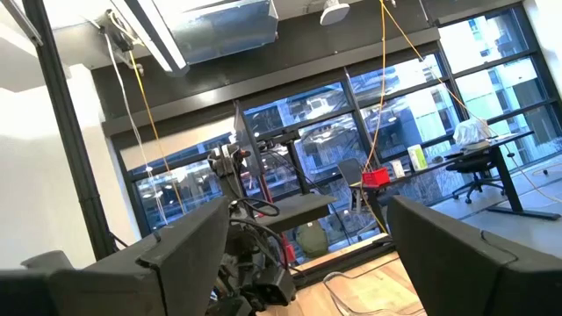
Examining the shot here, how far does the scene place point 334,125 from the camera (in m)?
3.78

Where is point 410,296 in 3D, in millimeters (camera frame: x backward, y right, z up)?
(-545, 239, -266)

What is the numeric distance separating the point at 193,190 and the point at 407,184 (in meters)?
2.70

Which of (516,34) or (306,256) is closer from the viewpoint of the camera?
(306,256)

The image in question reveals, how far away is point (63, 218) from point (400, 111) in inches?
161.67

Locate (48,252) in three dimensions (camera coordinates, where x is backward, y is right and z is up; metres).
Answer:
(-2.483, -2.098, -0.829)

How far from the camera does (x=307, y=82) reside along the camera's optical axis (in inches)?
146.96

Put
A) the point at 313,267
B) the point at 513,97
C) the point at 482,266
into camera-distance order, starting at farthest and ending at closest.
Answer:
the point at 513,97
the point at 313,267
the point at 482,266

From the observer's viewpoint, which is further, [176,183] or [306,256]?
[176,183]

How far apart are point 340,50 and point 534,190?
2.83 metres

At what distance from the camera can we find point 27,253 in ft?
8.06

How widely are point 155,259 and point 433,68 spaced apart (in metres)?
4.61

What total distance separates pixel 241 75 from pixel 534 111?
4144 millimetres

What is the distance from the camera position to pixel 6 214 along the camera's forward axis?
2427 millimetres

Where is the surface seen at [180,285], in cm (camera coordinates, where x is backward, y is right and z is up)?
(-6.7, -2.5, -3.0)

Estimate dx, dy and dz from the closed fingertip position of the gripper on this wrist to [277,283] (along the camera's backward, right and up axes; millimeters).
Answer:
(-317, -25, -169)

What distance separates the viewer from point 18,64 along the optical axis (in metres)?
2.54

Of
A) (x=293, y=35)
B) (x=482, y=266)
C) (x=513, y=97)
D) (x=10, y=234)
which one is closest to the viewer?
(x=482, y=266)

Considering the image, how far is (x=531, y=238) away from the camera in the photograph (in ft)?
7.44

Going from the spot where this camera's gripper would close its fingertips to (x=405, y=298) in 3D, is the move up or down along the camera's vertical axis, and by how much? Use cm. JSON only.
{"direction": "down", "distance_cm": 25.3}

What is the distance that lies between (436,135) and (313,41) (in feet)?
6.89

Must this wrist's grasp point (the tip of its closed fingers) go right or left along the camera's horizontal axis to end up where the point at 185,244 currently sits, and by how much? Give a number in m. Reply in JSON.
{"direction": "left", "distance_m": 0.036}

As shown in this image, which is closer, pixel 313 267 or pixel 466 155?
pixel 313 267

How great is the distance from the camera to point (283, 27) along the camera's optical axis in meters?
3.67

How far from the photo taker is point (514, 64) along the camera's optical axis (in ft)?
13.48

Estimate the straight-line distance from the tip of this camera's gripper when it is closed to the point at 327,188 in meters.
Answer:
3.57

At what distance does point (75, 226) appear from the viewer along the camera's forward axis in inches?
111.20
